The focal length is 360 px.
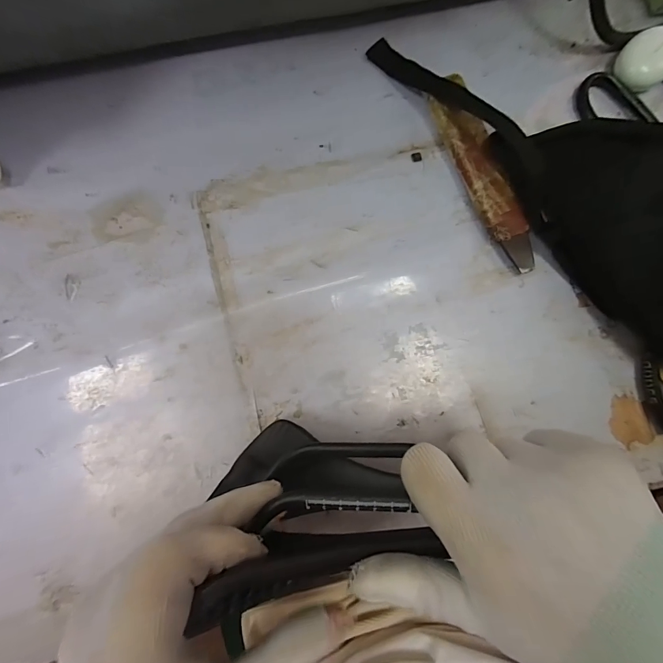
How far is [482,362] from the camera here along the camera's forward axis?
12.01 inches

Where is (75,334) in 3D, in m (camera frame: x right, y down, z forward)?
(-0.208, 0.002, 0.294)

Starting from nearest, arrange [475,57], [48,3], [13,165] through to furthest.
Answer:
1. [48,3]
2. [13,165]
3. [475,57]

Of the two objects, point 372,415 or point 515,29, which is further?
point 515,29

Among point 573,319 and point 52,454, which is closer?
point 52,454

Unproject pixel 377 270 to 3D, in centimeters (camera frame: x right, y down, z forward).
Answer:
(3.9, -5.2, 30.8)

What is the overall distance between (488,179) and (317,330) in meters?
0.196

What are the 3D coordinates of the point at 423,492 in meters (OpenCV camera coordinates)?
(0.043, 0.075, 0.169)

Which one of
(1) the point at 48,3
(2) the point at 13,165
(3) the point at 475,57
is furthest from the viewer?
(3) the point at 475,57

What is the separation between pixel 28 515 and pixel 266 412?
0.196m

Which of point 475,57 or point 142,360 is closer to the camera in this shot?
point 142,360

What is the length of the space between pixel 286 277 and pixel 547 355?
23.2 centimetres

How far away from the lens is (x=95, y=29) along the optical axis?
284mm

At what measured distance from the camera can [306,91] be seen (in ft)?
1.080

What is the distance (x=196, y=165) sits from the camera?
31.8cm

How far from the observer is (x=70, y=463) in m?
0.282

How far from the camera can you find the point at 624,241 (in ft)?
0.945

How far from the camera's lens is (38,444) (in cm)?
28.3

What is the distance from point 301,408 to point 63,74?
338 mm

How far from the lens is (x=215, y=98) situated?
1.060 ft

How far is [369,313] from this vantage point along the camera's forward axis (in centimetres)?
30.4

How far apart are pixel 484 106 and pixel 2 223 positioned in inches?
16.49

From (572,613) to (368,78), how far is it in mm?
398
